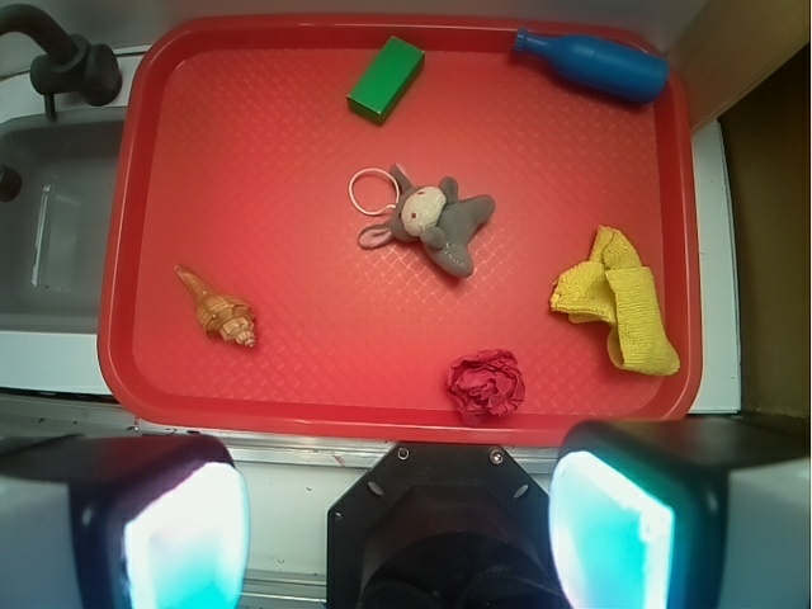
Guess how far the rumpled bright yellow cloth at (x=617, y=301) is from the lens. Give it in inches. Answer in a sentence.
From the viewpoint of this photo, the rumpled bright yellow cloth at (x=617, y=301) is 9.9 in away.

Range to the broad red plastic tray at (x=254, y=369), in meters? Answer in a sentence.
In camera coordinates, the broad red plastic tray at (x=254, y=369) has a depth of 0.286 m.

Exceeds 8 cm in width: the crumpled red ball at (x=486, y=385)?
No

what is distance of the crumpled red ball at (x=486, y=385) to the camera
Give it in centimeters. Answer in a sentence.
The crumpled red ball at (x=486, y=385) is at a depth of 25.3 cm.

